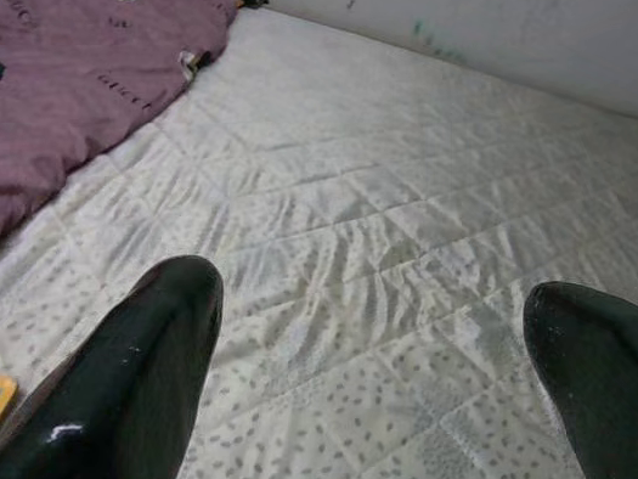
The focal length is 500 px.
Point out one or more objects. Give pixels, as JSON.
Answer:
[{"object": "white wall", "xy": [537, 28]}]

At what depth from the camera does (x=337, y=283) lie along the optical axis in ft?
1.834

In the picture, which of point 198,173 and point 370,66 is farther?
point 370,66

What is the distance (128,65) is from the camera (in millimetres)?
817

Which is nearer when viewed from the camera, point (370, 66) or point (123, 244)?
point (123, 244)

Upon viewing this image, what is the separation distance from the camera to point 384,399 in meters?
0.453

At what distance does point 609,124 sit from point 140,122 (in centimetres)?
109.6

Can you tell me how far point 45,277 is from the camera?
48.7cm

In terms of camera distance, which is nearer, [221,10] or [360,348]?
[360,348]

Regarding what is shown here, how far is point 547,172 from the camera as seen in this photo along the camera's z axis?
0.914 m

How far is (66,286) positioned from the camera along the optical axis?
0.484 meters

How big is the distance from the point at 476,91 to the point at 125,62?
76.3 cm

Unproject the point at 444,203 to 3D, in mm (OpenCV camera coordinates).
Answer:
(190, -54, 742)

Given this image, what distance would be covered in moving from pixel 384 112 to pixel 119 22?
0.505m

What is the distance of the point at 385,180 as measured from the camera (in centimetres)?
75.5

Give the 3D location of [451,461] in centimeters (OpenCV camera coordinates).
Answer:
(11.5, 19.4, 41.6)

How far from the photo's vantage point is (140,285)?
0.088 meters

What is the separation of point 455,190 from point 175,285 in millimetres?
742
